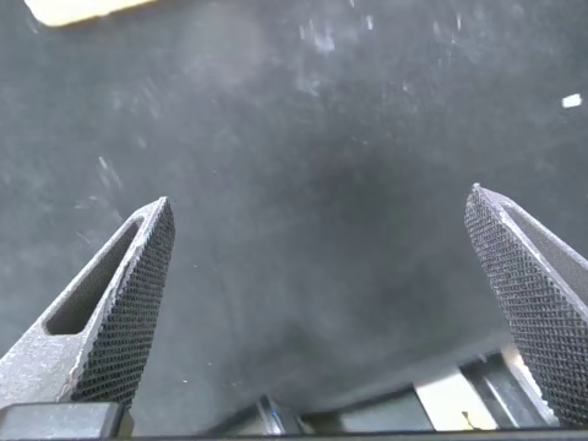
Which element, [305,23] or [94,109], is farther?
[305,23]

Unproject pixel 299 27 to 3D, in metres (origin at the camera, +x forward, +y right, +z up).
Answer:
(0.437, 0.006, 0.214)

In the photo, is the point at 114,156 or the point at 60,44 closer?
the point at 114,156

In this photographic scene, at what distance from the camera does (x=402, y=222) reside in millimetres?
383

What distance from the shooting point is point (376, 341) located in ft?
1.153

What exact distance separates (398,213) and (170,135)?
0.240 m

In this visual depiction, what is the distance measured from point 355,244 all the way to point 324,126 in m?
0.126

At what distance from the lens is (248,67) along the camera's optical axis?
16.62 inches

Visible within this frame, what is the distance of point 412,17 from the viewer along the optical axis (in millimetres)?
447

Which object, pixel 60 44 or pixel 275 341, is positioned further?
pixel 60 44

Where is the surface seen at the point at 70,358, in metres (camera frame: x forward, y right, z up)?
(0.071, -0.041, -0.025)

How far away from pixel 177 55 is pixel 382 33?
228mm

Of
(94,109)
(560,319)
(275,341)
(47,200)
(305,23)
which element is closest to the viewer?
(560,319)

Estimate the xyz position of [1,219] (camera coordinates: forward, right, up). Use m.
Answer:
(0.371, -0.279, 0.001)

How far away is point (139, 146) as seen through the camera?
0.394 meters

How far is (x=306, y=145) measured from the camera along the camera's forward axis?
0.401 metres

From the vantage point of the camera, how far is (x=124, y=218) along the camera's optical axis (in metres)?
0.371

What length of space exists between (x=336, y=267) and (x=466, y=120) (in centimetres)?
21.0

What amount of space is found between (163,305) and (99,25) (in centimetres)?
31.9

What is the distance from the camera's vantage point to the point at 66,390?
0.213 ft

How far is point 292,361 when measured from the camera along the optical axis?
343 millimetres

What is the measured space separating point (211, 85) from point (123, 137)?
0.348 ft

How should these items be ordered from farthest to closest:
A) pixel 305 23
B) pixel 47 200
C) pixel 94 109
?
pixel 305 23
pixel 94 109
pixel 47 200
